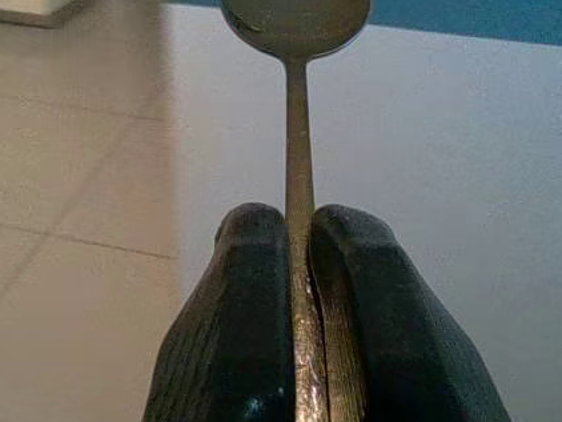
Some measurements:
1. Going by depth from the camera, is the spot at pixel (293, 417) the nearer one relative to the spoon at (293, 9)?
yes
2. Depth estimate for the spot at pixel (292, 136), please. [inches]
5.0 inches
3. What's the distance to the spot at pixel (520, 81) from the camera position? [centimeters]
36.7 centimeters
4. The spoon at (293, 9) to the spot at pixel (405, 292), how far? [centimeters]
9.8 centimeters
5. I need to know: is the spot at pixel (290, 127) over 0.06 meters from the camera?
yes
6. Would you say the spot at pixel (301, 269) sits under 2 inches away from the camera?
no
